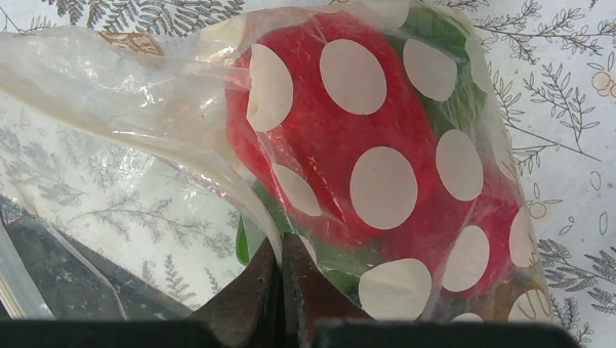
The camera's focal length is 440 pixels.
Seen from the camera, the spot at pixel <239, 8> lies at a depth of 280 mm.
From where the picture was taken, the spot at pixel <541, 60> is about 253 mm away.
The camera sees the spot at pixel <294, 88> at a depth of 145 mm.
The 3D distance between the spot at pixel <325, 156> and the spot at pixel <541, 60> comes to 174 mm.
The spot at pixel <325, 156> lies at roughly 144 mm from the camera.
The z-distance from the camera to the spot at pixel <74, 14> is 300 mm.
